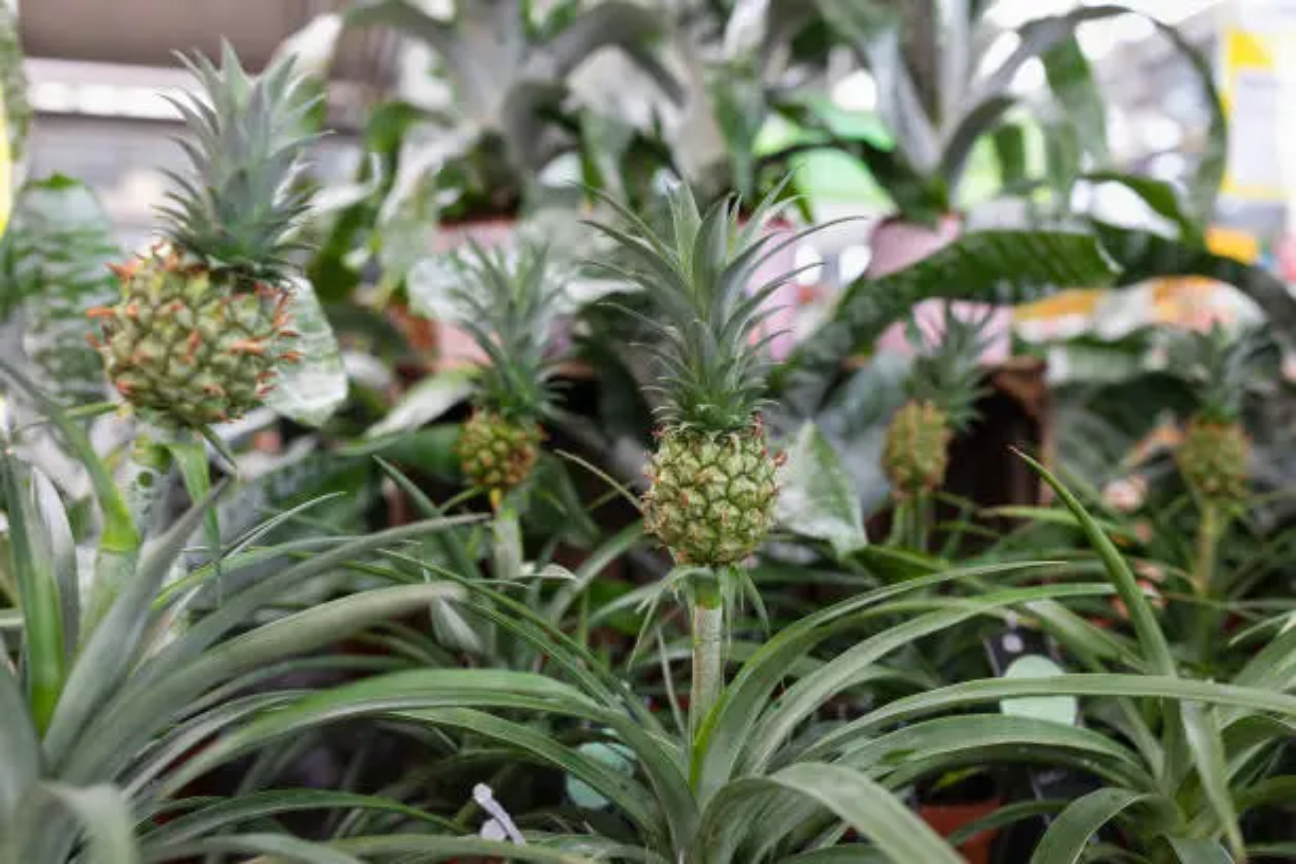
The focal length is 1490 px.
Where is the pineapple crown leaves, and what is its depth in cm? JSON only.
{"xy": [704, 303], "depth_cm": 72.8}
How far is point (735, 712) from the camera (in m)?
0.699
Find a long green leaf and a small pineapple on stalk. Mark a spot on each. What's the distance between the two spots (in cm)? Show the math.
Long green leaf: at (394, 699), depth ≈ 63.7 cm
Small pineapple on stalk: at (217, 257), depth ≈ 68.9 cm
Offset across the image ≈ 21.6 cm
Depth offset = 68.9 - 63.7 = 5.2 cm
Straight-line distance = √(offset across the image² + depth offset²) = √(21.6² + 5.2²) = 22.2 cm
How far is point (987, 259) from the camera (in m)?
1.071
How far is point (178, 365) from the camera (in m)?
0.669
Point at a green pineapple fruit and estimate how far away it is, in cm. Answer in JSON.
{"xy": [706, 378], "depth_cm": 73.4}
